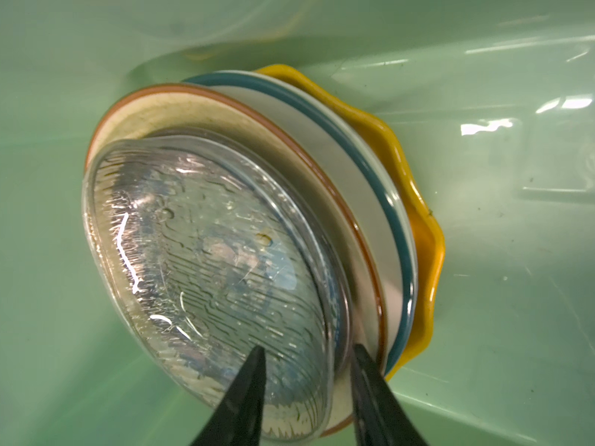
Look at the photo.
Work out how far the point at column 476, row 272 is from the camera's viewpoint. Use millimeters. 126
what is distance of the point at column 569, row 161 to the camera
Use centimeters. 10
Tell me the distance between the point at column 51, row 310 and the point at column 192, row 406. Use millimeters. 106
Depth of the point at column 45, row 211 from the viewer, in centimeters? 14
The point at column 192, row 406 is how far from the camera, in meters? 0.18
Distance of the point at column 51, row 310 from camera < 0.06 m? no
